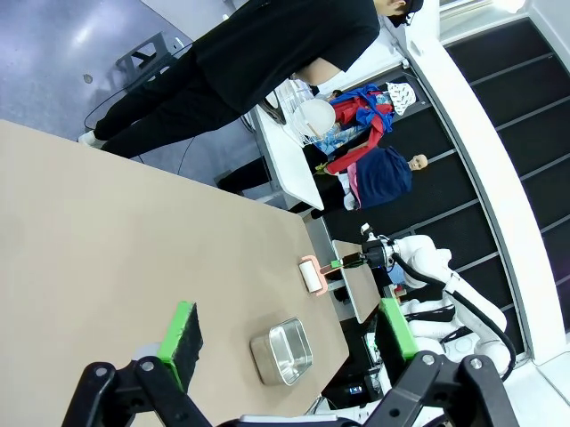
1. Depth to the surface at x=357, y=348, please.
I'd say 203.6cm.
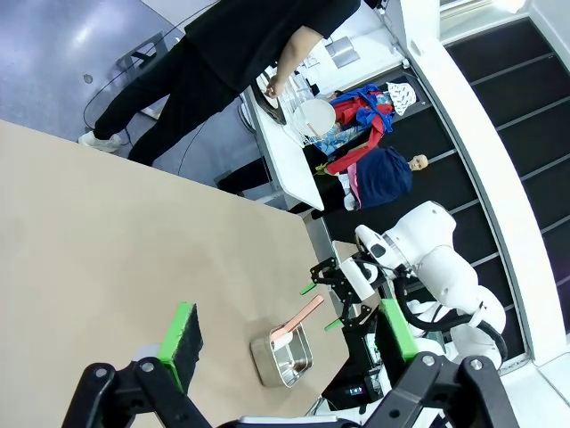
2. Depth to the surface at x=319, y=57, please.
I'd say 335.7cm.
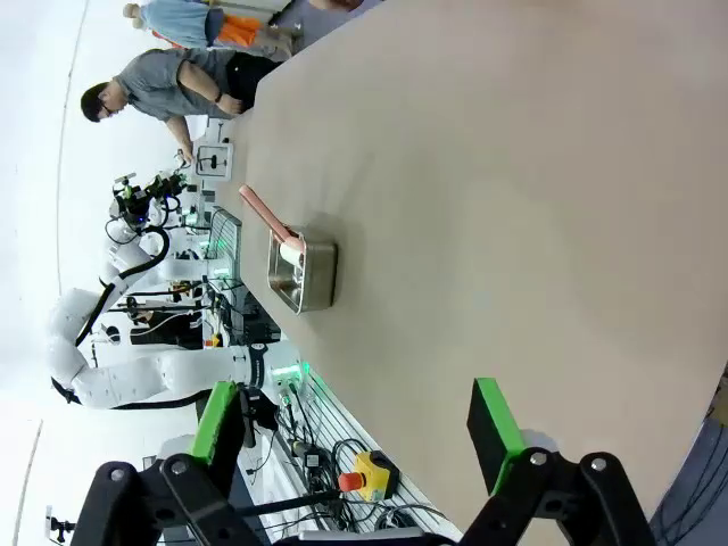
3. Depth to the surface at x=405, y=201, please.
I'd say 46.5cm.
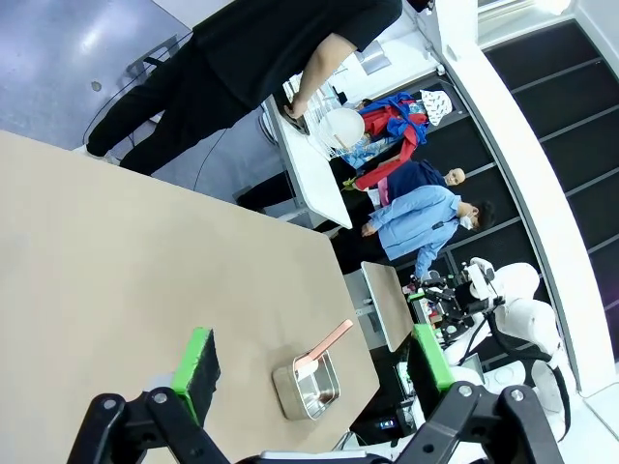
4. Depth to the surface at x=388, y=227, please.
I'd say 211.9cm.
